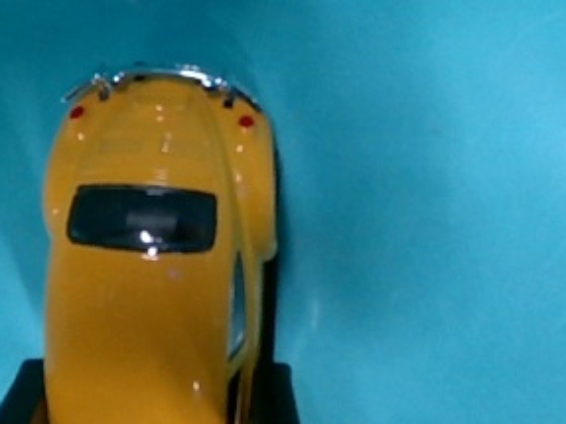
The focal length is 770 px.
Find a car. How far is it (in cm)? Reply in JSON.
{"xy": [158, 186], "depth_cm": 13.5}
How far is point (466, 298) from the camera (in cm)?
15.8
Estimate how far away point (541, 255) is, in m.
0.152
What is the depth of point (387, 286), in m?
0.162
